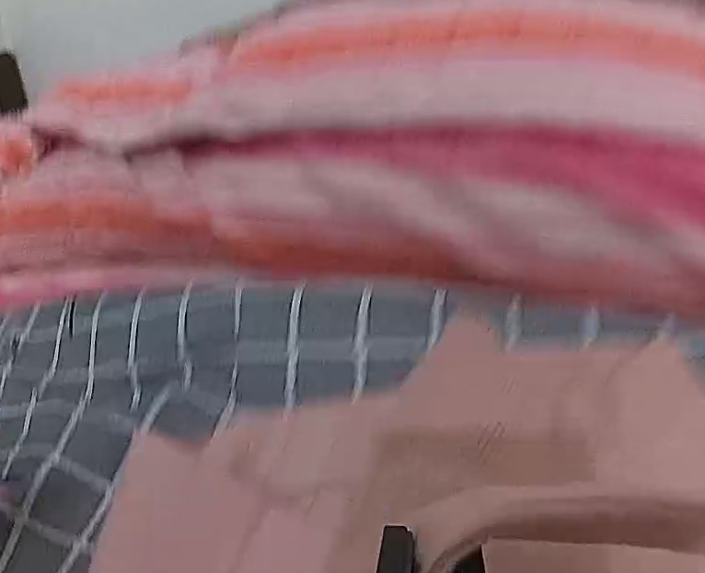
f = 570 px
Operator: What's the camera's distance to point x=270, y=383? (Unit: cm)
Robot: The camera is 33.2 centimeters from point x=270, y=383.
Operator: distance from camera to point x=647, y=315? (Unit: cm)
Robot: About 28.1 centimeters from the camera.
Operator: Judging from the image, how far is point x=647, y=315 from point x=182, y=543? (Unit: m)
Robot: Around 0.265 meters, point to point.
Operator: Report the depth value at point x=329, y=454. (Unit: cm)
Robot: Approximately 26.7 centimeters.
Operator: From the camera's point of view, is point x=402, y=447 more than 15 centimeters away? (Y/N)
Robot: Y
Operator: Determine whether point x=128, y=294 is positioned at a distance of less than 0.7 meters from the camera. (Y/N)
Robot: Y
